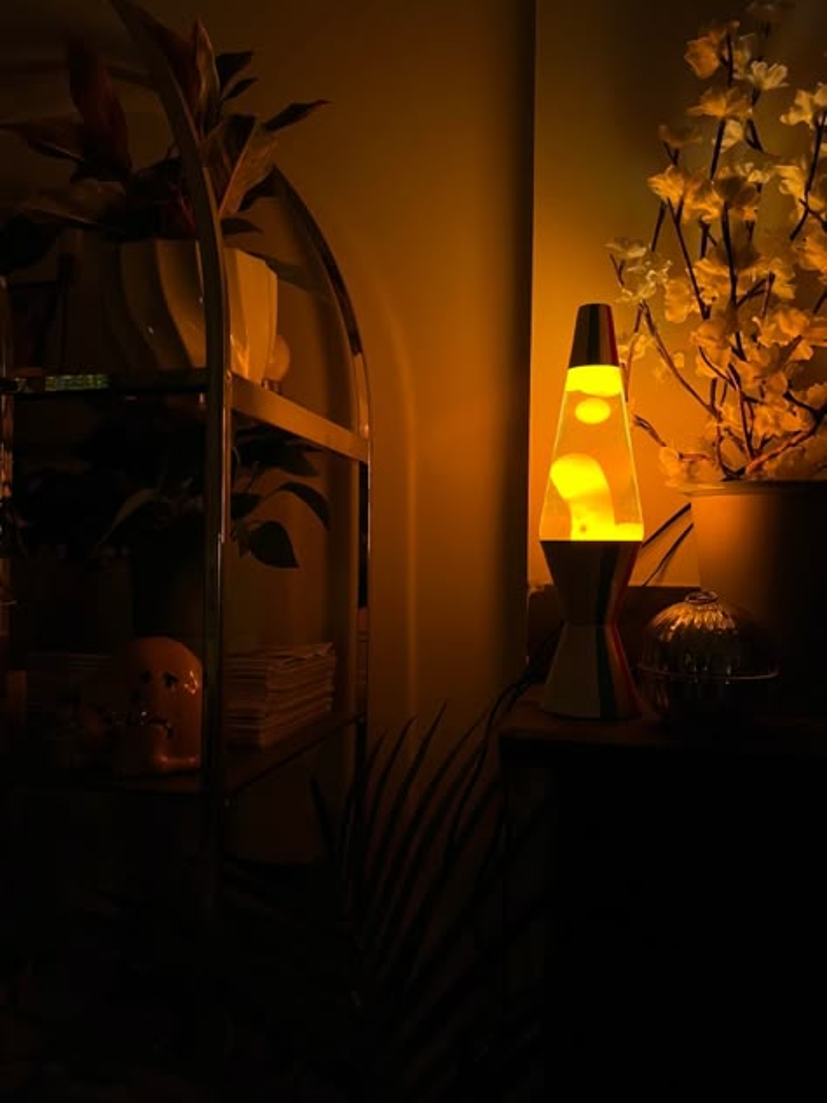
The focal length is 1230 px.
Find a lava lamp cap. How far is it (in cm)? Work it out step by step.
Location: (594, 337)
Endpoints: (592, 363), (597, 302)
Size in the image = √((597 - 592)² + (363 - 302)²) = 61 px
Real size ≈ 5.6 cm
Distance = focal length × real size / size in the image = 1230 × 5.6 / 61 = 112.9 cm
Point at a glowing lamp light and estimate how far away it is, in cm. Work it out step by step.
Location: (592, 527)
Endpoints: (588, 716), (595, 304)
Size in the image = √((595 - 588)² + (716 - 304)²) = 412 px
Real size ≈ 37.4 cm
Distance = focal length × real size / size in the image = 1230 × 37.4 / 412 = 111.7 cm
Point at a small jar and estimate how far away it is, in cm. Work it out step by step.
Location: (705, 662)
Endpoints: (641, 648), (775, 676)
Size in the image = √((775 - 641)² + (676 - 648)²) = 137 px
Real size ≈ 11.4 cm
Distance = focal length × real size / size in the image = 1230 × 11.4 / 137 = 102.4 cm
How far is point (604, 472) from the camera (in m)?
1.123
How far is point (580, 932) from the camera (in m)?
0.993
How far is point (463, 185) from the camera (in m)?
1.429
